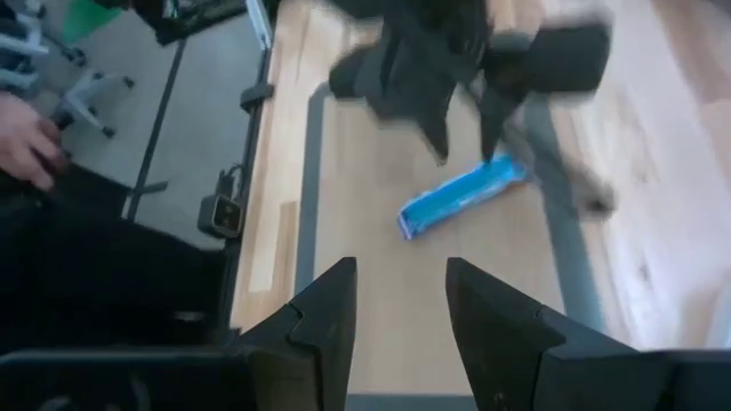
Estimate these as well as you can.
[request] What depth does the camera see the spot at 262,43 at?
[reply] 618 millimeters.
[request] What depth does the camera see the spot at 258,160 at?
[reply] 523 millimeters.
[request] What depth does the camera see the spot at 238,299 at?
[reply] 446 millimeters.
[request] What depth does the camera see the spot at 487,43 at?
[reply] 242 millimeters.
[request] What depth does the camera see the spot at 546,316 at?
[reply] 69 millimeters.
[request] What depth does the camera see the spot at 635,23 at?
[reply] 386 millimeters.
